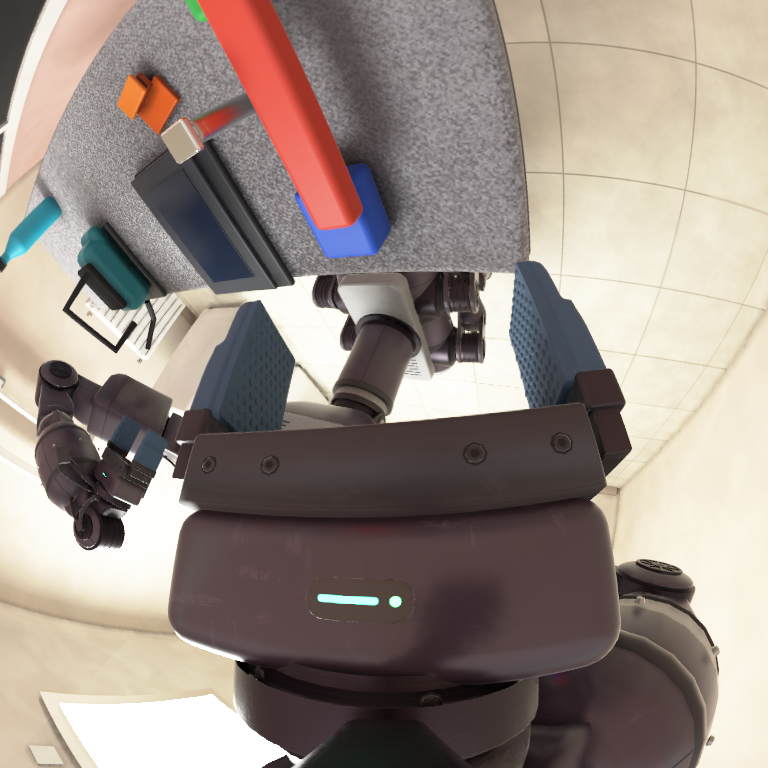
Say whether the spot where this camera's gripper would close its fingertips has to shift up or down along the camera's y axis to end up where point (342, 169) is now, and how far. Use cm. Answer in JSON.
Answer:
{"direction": "up", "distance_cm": 13.8}

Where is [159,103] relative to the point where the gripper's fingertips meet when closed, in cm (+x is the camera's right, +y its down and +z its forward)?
(-25.6, -29.0, 9.5)

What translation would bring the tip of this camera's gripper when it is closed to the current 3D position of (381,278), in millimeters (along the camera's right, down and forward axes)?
(-9, -230, 665)

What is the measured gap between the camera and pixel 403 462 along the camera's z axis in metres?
0.064

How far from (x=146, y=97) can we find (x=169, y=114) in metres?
0.042

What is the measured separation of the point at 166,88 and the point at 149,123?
0.207 feet

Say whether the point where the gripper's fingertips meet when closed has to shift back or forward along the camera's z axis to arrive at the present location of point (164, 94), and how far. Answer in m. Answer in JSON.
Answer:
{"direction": "forward", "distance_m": 0.084}

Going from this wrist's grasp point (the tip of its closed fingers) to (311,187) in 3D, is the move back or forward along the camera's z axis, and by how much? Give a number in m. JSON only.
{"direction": "forward", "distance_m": 0.097}

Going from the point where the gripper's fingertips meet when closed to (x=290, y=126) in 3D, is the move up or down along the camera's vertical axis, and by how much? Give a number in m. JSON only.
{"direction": "up", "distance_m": 0.153}

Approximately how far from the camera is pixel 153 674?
1.502m

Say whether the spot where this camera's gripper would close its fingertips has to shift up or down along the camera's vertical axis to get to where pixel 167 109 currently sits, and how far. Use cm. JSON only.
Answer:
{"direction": "up", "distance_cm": 28.1}

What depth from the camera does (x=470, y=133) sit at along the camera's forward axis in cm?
21.5

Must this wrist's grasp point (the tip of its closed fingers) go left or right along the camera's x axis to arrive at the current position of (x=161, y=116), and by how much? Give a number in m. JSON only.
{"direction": "left", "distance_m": 0.260}

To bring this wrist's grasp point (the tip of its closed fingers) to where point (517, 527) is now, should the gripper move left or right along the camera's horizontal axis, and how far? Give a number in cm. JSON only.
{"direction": "right", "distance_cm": 2.1}

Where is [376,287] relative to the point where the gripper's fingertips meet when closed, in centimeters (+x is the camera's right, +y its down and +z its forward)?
(-2.1, -20.8, 66.9)

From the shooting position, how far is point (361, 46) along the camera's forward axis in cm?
16.8

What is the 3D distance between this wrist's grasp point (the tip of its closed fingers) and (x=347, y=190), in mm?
165

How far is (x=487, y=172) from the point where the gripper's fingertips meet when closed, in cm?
21.1

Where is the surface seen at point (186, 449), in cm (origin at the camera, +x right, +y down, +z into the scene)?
(-5.8, 1.9, 8.5)
